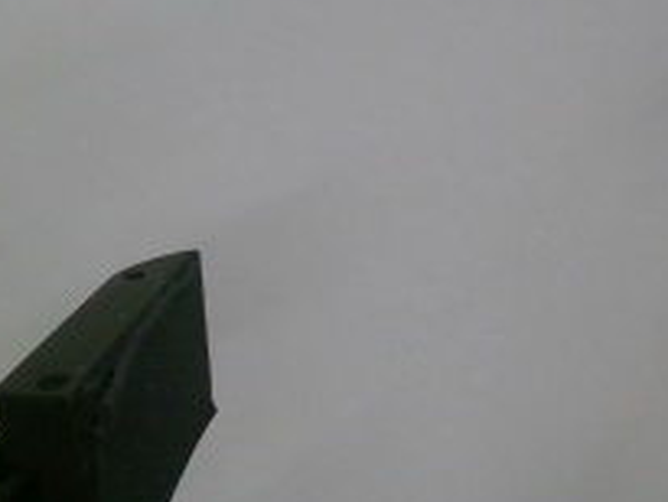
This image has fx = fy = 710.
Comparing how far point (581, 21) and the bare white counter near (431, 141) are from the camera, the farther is point (581, 21).
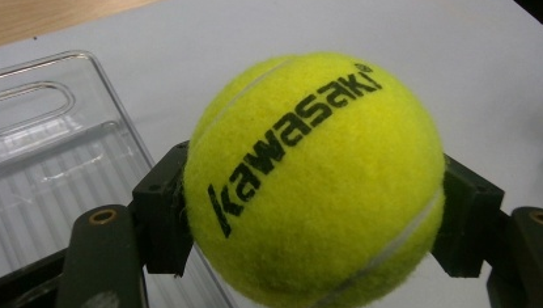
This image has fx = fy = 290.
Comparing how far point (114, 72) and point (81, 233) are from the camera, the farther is point (114, 72).
